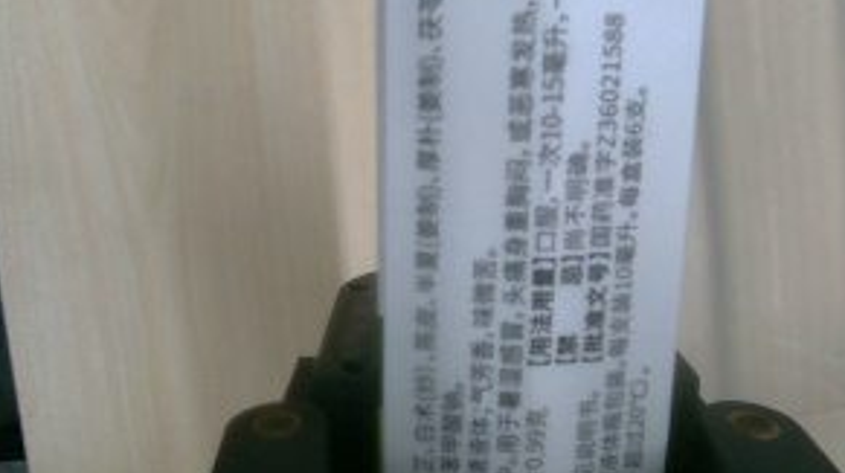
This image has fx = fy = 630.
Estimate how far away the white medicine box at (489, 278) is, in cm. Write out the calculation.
Physical span ≈ 3.1 cm
Opposite edges: (381, 278), (680, 278)
Span in pixels = 680 - 381 = 299 px
Distance from the camera = focal length × physical span / span in pixels = 630 × 3.1 / 299 = 6.5 cm
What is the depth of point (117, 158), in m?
0.256
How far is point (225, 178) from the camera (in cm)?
26.2
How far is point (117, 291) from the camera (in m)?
0.261
